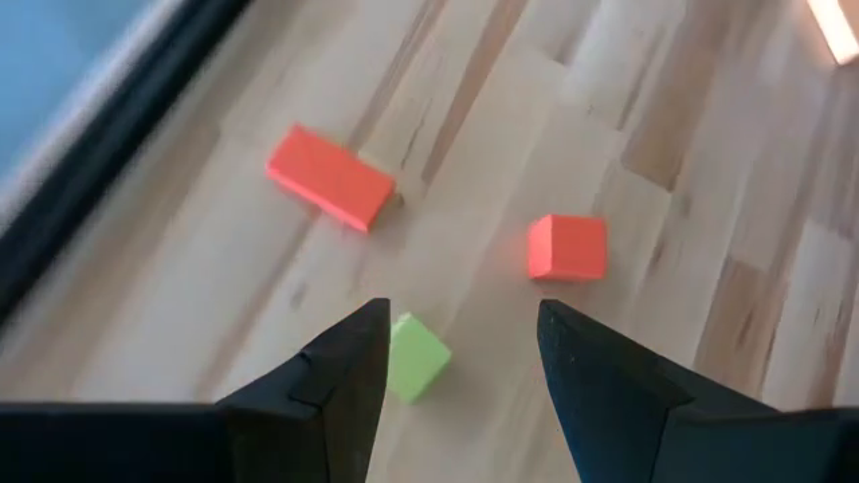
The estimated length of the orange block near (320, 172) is 6.0 centimetres.
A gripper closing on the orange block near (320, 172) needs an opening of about 3.2 centimetres.
